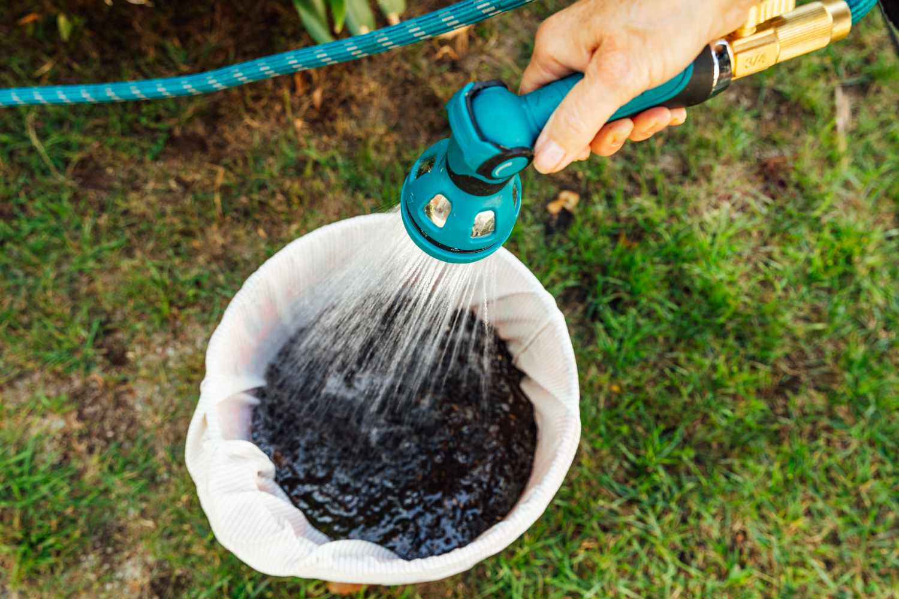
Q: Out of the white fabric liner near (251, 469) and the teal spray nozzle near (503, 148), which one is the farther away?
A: The white fabric liner is more distant.
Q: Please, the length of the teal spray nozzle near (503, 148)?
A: Roughly 20.3 centimeters at its longest.
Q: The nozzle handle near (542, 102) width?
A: Just about 2.9 centimeters.
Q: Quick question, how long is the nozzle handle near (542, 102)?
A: Maybe 15.5 centimeters.
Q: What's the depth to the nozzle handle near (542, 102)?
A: Approximately 54.0 centimeters.
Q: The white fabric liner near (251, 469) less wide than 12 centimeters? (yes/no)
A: No.
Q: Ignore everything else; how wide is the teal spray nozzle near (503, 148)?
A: Best guess: 7.5 centimeters.
